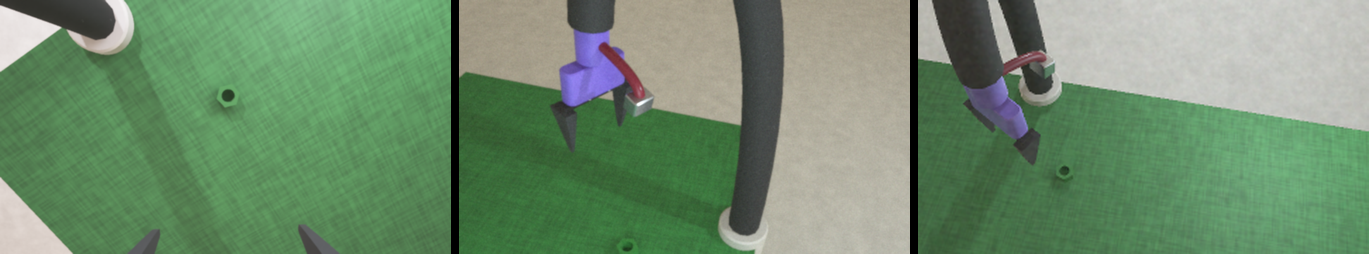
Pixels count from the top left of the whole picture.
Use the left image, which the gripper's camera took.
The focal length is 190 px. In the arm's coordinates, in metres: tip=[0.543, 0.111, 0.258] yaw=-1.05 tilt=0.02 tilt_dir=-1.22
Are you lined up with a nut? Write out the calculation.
Nut: at (235, 95)
Where the gripper would land: (223, 140)
Gap right in the picture ≈ 0.022 m
Gap up in the picture ≈ 0.076 m
Picture right, in the arm's axes = (cos(yaw), sin(yaw)) = (cos(-1.05), sin(-1.05)) = (0.498, -0.867)
Picture up, in the arm's axes = (-sin(yaw), cos(yaw)) = (0.867, 0.498)
Move = gap right * picture right + gap up * picture up = 0.022 * (0.498, -0.867) + 0.076 * (0.867, 0.498) = (0.077, 0.019) m
Target = tip + move = (0.543, 0.111) + (0.077, 0.019) = (0.620, 0.130) m
Distance to move = sqrt(0.077^2 + 0.019^2) = 0.079 m
Lined up (within 0.02 m)? 0.079 >= 0.02, so no
